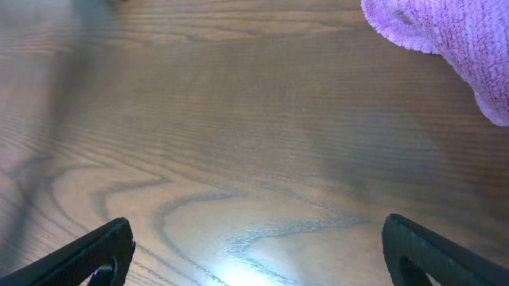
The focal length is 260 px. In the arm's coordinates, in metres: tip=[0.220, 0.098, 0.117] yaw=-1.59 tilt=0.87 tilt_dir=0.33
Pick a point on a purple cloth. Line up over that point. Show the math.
Purple cloth: pixel (456, 28)
Going straight down, the gripper lands at: (312, 239)
Error right in the image ≈ 0.106 m
Error up in the image ≈ 0.118 m
Image right, in the arm's axes = (cos(yaw), sin(yaw)) = (cos(-1.59), sin(-1.59)) = (-0.019, -1.000)
Image up, in the arm's axes = (-sin(yaw), cos(yaw)) = (1.000, -0.019)
Move = error right × image right + error up × image up = 0.106 × (-0.019, -1.000) + 0.118 × (1.000, -0.019) = (0.116, -0.108) m
New position = tip + move = (0.220, 0.098) + (0.116, -0.108) = (0.336, -0.010) m
Length of the move = √(0.116² + (-0.108)²) = 0.158 m
Already lined up (within 0.02 m)? 0.158 ≥ 0.02, so no
